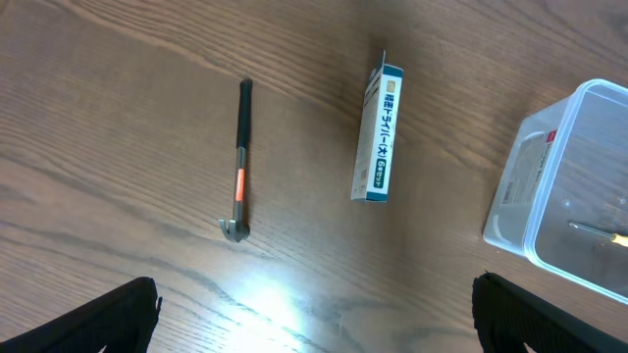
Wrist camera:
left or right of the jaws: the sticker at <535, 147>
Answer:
right
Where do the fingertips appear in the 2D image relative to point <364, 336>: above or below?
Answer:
above
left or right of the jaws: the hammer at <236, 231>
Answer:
left
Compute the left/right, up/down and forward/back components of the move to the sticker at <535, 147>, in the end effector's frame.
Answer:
0.23 m to the right; 0.05 m down; 0.25 m forward
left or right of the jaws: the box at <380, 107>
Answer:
right
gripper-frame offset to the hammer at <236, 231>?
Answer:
0.08 m to the left; 0.12 m down; 0.19 m forward
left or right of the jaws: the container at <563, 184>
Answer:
right
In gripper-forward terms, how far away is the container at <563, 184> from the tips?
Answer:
0.27 m
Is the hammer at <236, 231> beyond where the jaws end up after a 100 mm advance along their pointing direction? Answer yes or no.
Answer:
yes
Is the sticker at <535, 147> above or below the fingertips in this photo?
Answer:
above
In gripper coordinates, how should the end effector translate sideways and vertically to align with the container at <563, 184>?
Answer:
0.30 m to the right; 0.11 m down
